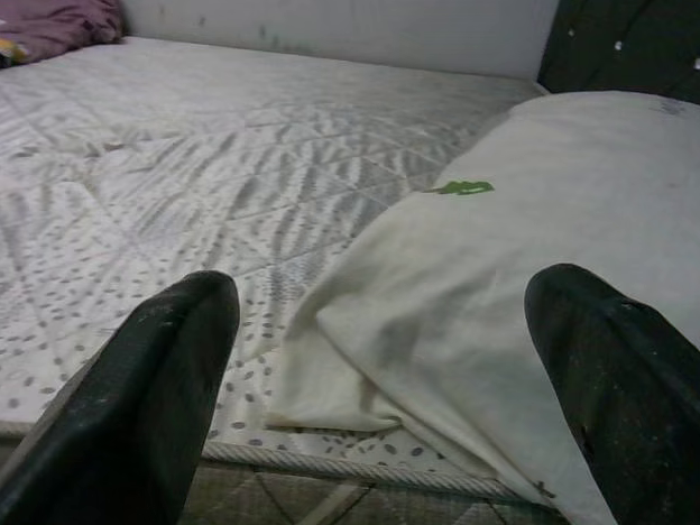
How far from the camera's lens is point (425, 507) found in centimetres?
27.0

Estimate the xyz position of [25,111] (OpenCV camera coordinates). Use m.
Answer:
(-0.528, -0.245, 0.750)

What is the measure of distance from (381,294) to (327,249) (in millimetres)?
185

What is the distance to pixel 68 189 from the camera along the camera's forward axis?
0.54 meters

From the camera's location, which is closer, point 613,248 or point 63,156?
point 613,248

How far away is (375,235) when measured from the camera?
1.040 ft

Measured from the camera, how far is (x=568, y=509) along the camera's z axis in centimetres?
24.2

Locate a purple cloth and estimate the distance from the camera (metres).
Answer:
[55, 20], 1.170 metres

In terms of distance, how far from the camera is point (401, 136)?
0.81 m

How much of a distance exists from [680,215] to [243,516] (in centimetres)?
31.9

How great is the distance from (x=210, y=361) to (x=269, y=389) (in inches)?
9.55

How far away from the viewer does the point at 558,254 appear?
0.26 metres

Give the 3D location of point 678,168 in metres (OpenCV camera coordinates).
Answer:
(0.229, -0.065, 0.316)

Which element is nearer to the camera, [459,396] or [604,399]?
[604,399]

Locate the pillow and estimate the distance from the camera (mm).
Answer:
[522,265], 266 mm

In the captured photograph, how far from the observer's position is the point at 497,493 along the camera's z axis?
0.864 ft

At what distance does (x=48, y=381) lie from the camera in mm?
308

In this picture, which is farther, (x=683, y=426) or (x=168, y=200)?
(x=168, y=200)

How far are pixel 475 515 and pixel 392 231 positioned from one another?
18.1 cm
